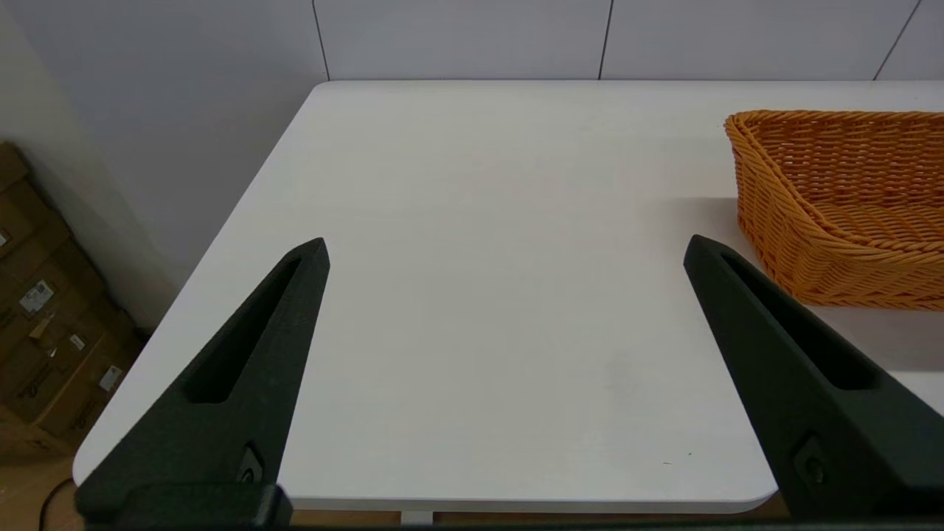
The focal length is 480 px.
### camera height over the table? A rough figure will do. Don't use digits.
Twenty-seven centimetres.

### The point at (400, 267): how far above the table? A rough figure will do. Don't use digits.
Zero centimetres.

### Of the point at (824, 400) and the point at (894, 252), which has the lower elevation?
The point at (894, 252).

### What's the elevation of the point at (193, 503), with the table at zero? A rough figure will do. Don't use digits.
Twenty-one centimetres.

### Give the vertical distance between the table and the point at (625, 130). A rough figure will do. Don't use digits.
Zero centimetres.

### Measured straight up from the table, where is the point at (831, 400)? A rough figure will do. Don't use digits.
Twenty-one centimetres.

